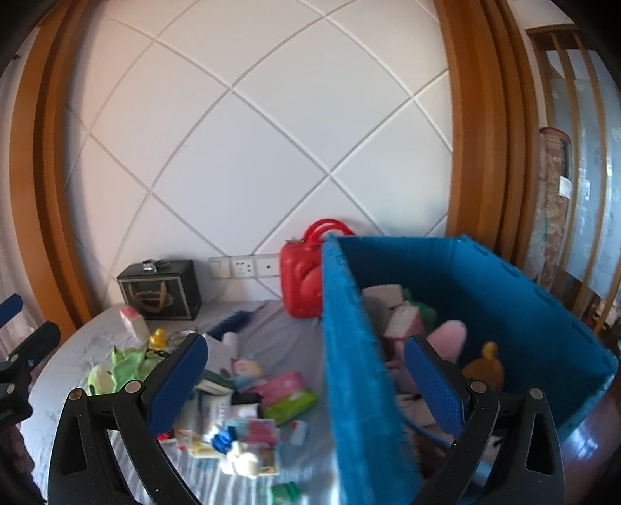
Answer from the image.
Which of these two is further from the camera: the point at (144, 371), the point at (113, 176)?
the point at (113, 176)
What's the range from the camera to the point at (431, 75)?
roughly 56.5 cm
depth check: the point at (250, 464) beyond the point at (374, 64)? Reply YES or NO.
NO
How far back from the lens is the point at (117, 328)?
roughly 64.1 cm
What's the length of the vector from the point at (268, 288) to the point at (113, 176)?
roughly 71.7 cm
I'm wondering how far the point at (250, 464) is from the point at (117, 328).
roughly 71.1 cm
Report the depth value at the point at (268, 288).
roughly 83.2 cm
